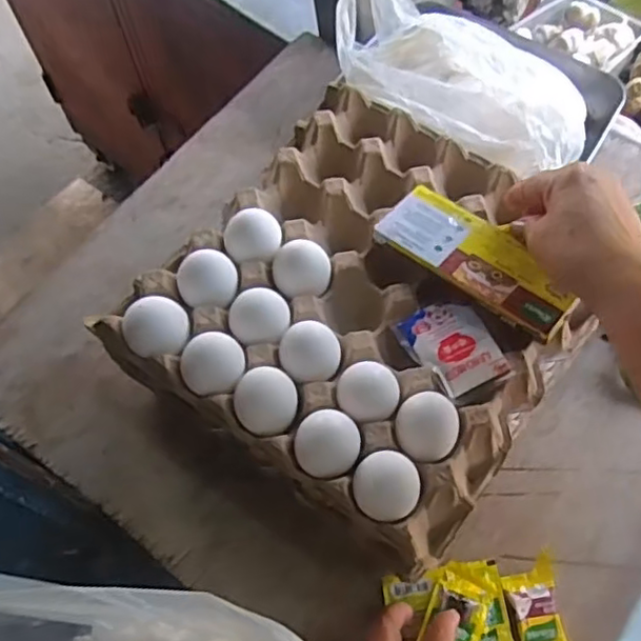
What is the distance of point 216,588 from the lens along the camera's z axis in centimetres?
49.9

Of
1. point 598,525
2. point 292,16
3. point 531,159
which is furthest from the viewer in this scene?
point 292,16

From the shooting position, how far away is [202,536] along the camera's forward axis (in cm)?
51.8

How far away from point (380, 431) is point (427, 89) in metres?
0.356

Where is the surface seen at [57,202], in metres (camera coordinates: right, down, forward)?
(-0.668, -0.295, 1.844)

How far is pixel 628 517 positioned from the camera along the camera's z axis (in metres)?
0.473

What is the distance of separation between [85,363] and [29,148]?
1530 millimetres

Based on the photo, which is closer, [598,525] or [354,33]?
[598,525]

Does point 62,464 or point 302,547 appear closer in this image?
point 302,547

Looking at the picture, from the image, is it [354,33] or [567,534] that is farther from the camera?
[354,33]

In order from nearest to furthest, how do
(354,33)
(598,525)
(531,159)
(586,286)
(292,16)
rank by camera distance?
(586,286) → (598,525) → (531,159) → (354,33) → (292,16)

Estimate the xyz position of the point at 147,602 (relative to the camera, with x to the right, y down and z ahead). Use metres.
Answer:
(-0.086, 0.141, 0.333)

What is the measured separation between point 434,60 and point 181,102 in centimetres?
68.0

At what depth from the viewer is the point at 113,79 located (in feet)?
4.525

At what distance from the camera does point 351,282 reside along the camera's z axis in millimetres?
504

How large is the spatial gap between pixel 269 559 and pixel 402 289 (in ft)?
0.749

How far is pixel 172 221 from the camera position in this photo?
67.1cm

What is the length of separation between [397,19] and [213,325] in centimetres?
38.7

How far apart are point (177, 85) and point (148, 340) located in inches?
33.59

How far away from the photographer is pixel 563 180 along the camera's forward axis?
42.2 cm

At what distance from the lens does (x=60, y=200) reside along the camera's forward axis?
1.850 meters

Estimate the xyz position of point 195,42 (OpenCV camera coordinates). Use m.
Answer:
(-0.179, -0.404, 1.054)

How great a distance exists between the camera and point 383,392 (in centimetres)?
43.7
